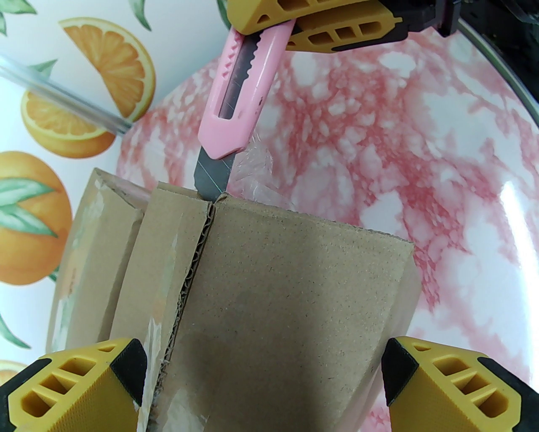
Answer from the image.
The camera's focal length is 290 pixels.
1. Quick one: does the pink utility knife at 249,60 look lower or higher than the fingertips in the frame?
In the frame, the pink utility knife at 249,60 appears higher than the fingertips.
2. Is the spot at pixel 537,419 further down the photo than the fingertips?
Yes.
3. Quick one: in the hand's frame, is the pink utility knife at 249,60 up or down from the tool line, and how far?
Move 4 inches up.
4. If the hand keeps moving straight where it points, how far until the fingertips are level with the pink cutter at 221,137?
The pink cutter at 221,137 is 2 inches ahead.
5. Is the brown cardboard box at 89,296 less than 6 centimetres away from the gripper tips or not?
No.
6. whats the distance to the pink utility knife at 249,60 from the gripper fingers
4 inches from the fingertips.
